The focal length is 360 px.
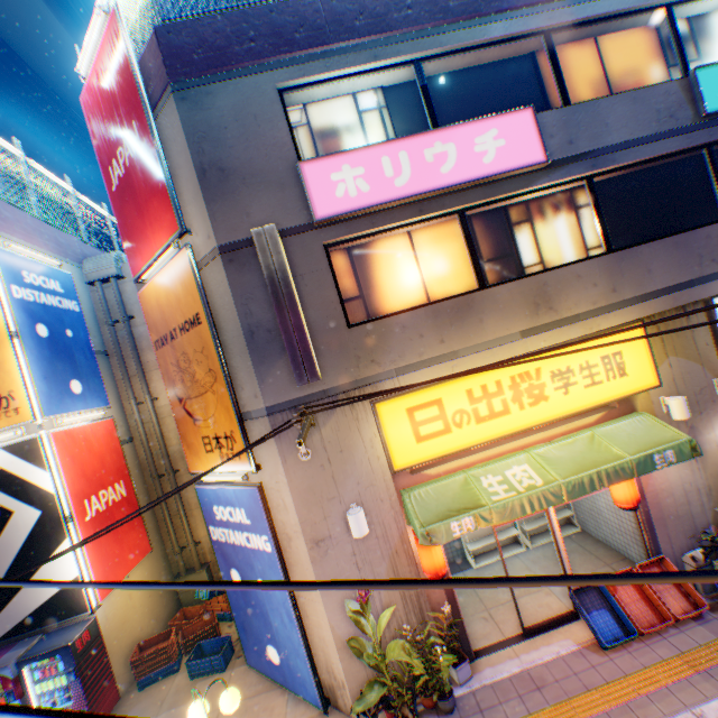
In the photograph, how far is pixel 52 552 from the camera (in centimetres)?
833

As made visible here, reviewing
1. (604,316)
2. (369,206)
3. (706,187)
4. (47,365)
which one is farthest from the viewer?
(47,365)

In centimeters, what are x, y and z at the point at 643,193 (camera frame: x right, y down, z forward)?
(621, -361, 784)

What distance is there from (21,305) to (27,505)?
15.8ft

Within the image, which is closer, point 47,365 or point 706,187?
point 706,187

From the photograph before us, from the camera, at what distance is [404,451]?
671cm

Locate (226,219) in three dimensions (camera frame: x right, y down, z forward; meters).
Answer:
(-2.38, -2.50, 6.41)

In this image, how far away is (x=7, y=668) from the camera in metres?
7.56

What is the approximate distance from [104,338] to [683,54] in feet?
55.4

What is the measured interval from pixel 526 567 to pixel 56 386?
1281 centimetres

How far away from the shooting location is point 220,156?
6.43 m

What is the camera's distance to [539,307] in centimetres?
688

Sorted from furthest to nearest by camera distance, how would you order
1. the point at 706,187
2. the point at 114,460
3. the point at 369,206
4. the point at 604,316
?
the point at 114,460 > the point at 706,187 > the point at 604,316 > the point at 369,206

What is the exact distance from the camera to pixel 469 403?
22.5 feet

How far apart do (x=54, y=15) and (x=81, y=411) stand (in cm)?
1833

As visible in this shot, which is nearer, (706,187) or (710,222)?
(710,222)

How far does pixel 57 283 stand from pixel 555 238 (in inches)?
522

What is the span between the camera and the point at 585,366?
7059 mm

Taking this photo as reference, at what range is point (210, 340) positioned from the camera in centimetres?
672

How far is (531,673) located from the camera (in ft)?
20.7

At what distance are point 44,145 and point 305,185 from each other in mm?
28577

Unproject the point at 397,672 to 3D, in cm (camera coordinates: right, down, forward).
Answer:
(65, 523, 598)

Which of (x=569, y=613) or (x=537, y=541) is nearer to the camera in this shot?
(x=569, y=613)
